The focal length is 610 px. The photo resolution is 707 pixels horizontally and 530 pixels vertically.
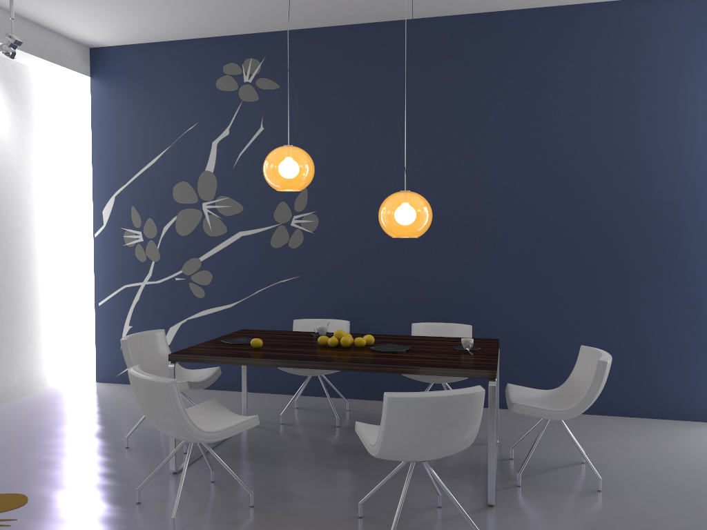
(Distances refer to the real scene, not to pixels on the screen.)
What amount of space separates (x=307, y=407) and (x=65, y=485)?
2.21 meters

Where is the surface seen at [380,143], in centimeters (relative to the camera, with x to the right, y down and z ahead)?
(25, -112, 564)

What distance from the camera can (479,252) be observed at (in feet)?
17.9

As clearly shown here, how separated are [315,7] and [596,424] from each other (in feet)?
13.8

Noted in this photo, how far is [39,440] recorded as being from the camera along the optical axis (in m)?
4.62

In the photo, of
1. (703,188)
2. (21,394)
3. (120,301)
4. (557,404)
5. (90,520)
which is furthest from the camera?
(120,301)

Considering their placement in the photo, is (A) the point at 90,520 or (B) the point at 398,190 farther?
(B) the point at 398,190

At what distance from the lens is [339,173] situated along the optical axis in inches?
226

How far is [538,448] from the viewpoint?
4.44m

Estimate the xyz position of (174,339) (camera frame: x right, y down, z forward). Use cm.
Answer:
(-183, 76, 625)

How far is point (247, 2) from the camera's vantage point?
5130mm

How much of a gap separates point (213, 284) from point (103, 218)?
1424 mm

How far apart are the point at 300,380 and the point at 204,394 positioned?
966 millimetres

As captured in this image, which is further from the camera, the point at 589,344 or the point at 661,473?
the point at 589,344

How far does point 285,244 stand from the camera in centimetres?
591

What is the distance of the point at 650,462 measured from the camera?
13.6 feet

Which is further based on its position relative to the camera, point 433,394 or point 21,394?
point 21,394

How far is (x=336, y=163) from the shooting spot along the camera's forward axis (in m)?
5.75

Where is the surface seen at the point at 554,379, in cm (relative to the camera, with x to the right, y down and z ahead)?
(175, 100, 534)

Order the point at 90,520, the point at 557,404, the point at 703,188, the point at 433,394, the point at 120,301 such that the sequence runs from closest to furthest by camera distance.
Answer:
1. the point at 433,394
2. the point at 90,520
3. the point at 557,404
4. the point at 703,188
5. the point at 120,301

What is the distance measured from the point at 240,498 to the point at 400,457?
45.8 inches

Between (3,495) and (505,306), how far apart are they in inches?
157

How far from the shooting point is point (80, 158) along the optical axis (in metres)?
6.67
